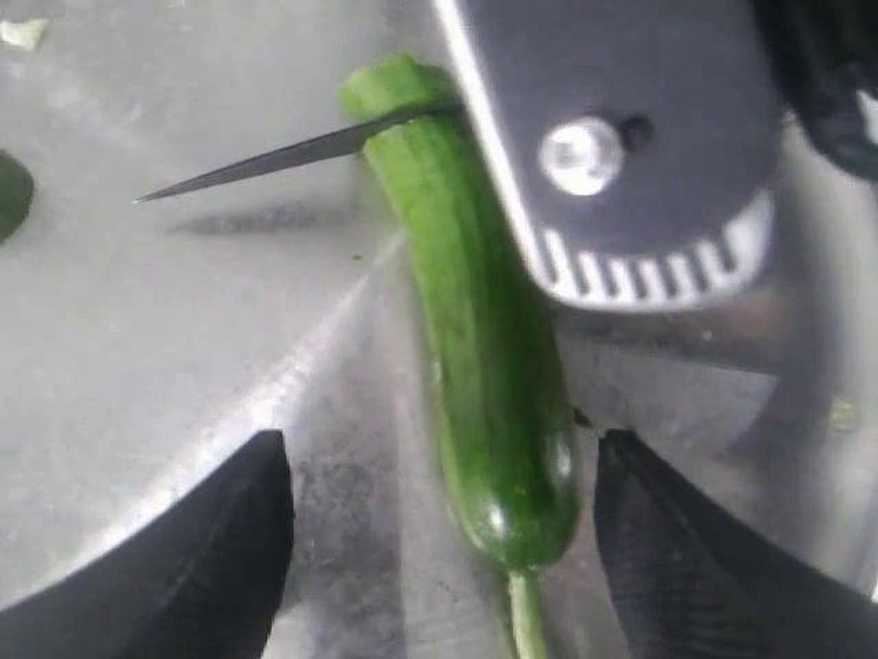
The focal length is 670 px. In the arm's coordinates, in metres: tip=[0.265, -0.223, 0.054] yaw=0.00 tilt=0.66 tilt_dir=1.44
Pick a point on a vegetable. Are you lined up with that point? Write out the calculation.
Vegetable: pixel (480, 357)
Going straight down, the gripper lands at: (432, 483)
Error right in the picture ≈ 0.006 m
Error up in the picture ≈ 0.021 m
Picture right, in the arm's axes = (cos(yaw), sin(yaw)) = (cos(0.00), sin(0.00)) = (1.000, 0.000)
Picture up, in the arm's axes = (-sin(yaw), cos(yaw)) = (0.000, 1.000)
Move = error right * picture right + error up * picture up = 0.006 * (1.000, 0.000) + 0.021 * (0.000, 1.000) = (0.006, 0.021) m
Goal = tip + move = (0.265, -0.223) + (0.006, 0.021) = (0.271, -0.202) m
Distance to move = sqrt(0.006^2 + 0.021^2) = 0.022 m
Lined up (within 0.02 m)? 0.022 >= 0.02, so no
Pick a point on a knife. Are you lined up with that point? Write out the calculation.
Knife: pixel (295, 154)
Going straight down, the gripper lands at: (432, 483)
Error right in the picture ≈ -0.034 m
Error up in the picture ≈ 0.077 m
Picture right, in the arm's axes = (cos(yaw), sin(yaw)) = (cos(0.00), sin(0.00)) = (1.000, 0.000)
Picture up, in the arm's axes = (-sin(yaw), cos(yaw)) = (0.000, 1.000)
Move = error right * picture right + error up * picture up = -0.034 * (1.000, 0.000) + 0.077 * (0.000, 1.000) = (-0.034, 0.077) m
Goal = tip + move = (0.265, -0.223) + (-0.034, 0.077) = (0.231, -0.146) m
Distance to move = sqrt((-0.034)^2 + 0.077^2) = 0.084 m
Lined up (within 0.02 m)? 0.084 >= 0.02, so no
